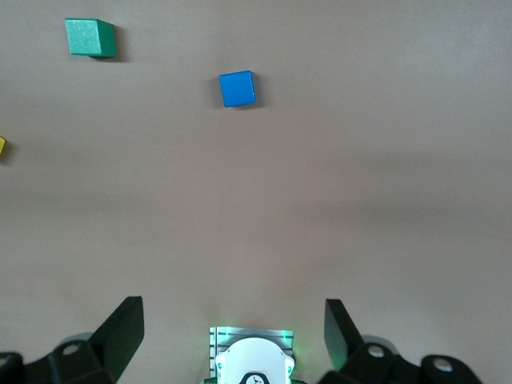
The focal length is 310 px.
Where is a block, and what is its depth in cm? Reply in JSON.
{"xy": [90, 35], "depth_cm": 45.7}
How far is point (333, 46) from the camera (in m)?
0.503
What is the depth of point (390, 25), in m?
0.491
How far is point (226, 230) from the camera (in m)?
0.625
